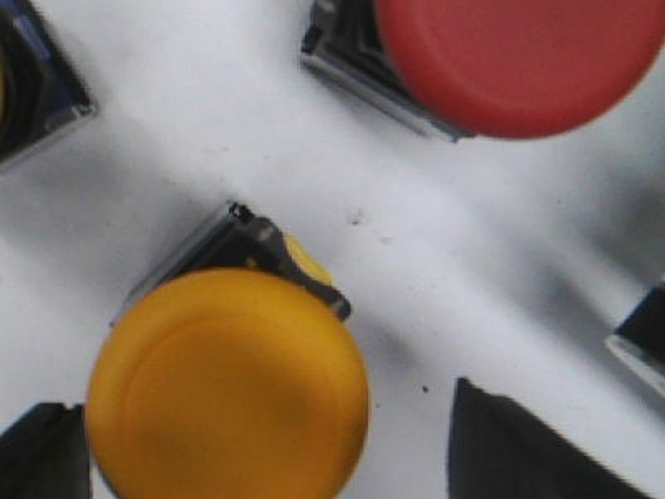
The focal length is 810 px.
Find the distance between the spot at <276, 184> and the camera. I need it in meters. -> 0.179 m
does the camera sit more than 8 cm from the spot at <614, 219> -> Yes
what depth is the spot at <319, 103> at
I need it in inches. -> 7.0 in
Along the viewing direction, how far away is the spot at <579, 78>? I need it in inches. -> 4.2 in
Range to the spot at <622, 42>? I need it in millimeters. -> 107 mm
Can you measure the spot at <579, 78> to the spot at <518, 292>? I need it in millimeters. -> 91 mm
